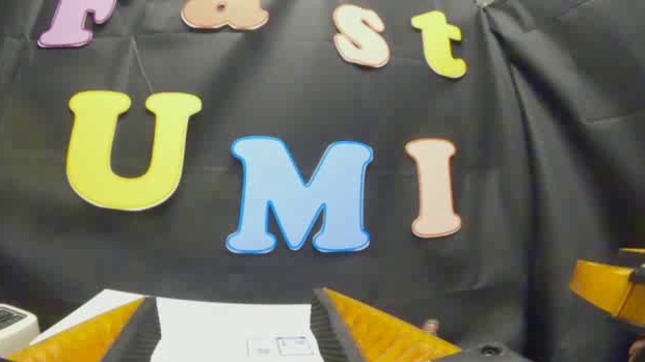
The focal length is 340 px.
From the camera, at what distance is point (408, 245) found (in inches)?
35.64

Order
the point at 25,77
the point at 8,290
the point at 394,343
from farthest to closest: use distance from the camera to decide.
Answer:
the point at 25,77
the point at 8,290
the point at 394,343

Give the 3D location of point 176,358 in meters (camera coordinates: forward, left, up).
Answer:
(0.361, 0.174, -0.283)

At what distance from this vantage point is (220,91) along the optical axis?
806mm

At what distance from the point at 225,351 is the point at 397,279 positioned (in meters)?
0.581

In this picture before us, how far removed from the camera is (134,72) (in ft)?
2.438

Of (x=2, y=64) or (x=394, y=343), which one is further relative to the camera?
(x=2, y=64)

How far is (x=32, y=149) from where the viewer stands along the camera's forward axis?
603mm

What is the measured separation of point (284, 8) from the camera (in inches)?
35.17

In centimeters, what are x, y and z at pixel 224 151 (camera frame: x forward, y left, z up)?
(78.6, 23.9, 8.0)

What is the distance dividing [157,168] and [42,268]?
1.424 feet

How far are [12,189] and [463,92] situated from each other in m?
1.421

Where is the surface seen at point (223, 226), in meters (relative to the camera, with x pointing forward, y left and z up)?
(0.765, 0.231, -0.128)

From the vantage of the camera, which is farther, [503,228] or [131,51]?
[503,228]

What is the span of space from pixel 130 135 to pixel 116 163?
89 mm

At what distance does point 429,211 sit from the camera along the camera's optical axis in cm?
93.1

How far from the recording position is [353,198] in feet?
2.860

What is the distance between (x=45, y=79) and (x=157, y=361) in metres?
0.873

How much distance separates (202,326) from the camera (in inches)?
19.03

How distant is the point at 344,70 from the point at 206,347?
2.836ft

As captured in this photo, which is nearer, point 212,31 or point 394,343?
point 394,343

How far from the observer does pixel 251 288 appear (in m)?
0.774

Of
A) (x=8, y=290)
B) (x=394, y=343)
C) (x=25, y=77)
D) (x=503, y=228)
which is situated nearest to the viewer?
(x=394, y=343)
